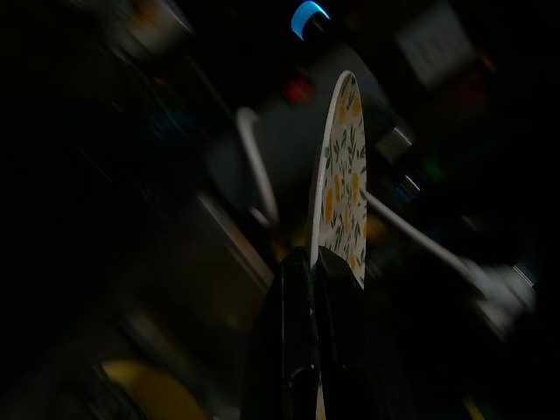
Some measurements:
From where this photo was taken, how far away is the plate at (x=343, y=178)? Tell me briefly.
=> The camera is separated from the plate at (x=343, y=178) by 19.2 centimeters.
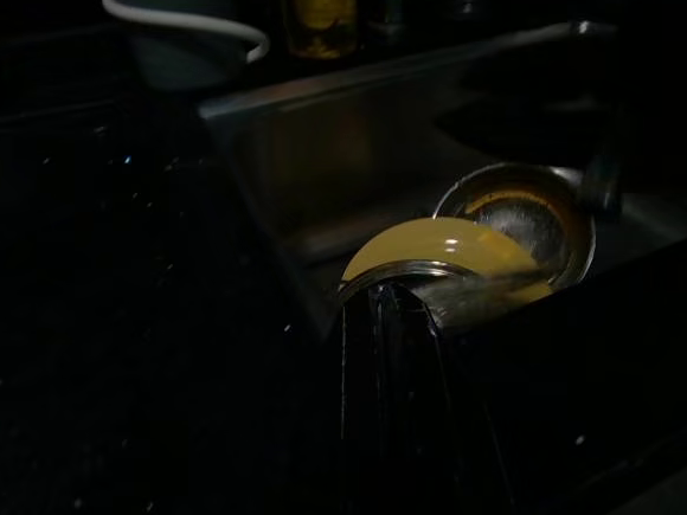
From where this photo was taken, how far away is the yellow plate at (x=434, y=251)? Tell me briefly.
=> The camera is separated from the yellow plate at (x=434, y=251) by 47.9 centimeters.
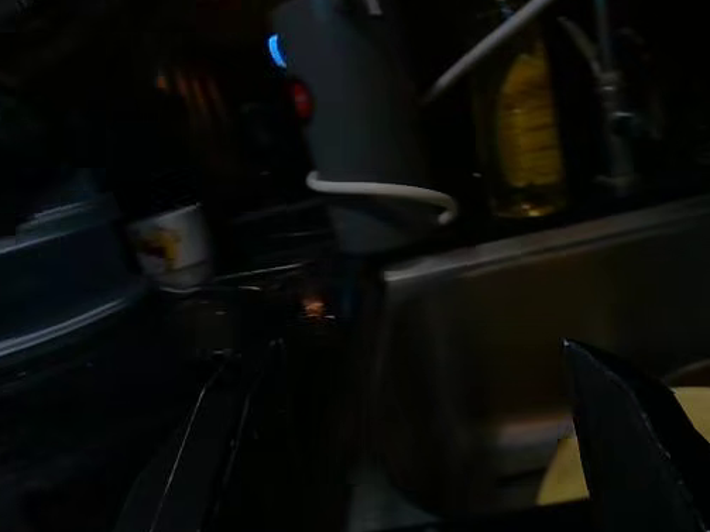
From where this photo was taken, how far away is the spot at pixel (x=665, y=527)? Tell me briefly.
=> The camera is separated from the spot at pixel (x=665, y=527) by 7.1 centimeters.
